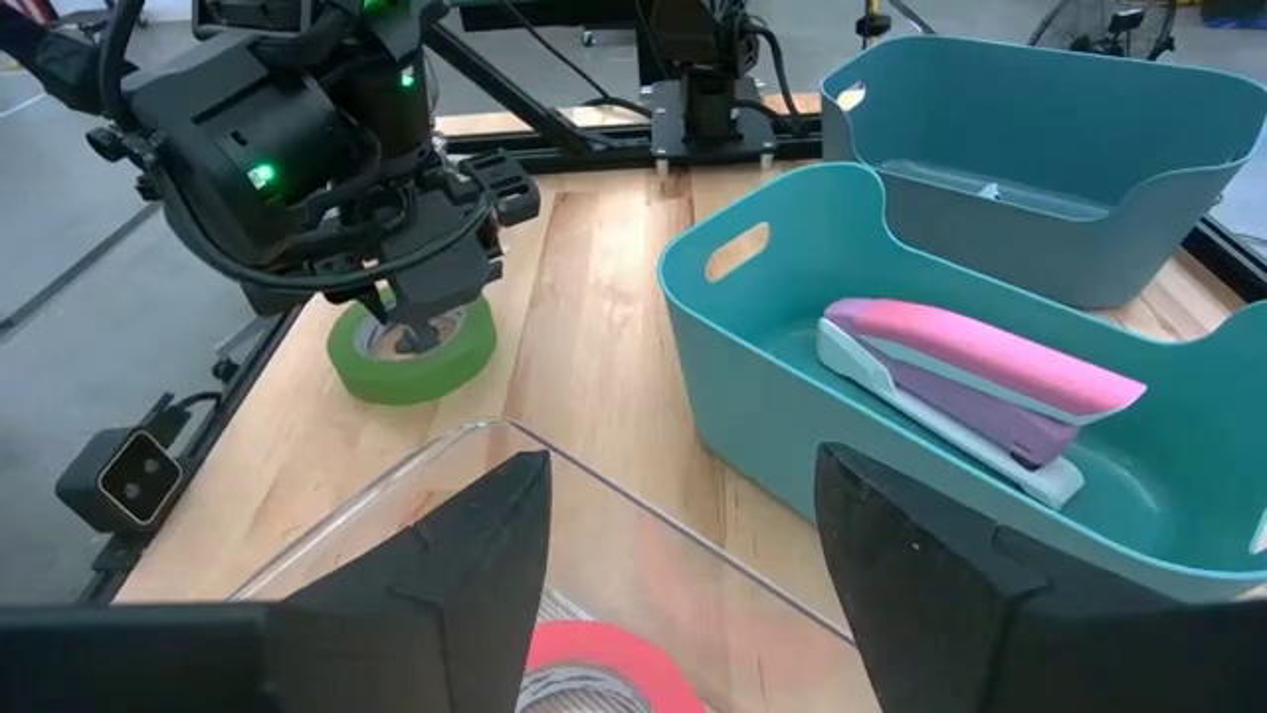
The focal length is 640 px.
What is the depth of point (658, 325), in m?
0.488
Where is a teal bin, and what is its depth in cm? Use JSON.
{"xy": [1054, 155], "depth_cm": 54.6}
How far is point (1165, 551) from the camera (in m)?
0.315
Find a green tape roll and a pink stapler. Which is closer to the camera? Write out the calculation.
Green tape roll: pixel (385, 379), depth ≈ 43.3 cm
Pink stapler: pixel (1000, 393), depth ≈ 33.4 cm
Comparison: 33.4 < 43.3
Closer to the camera: pink stapler
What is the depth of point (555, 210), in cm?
63.0
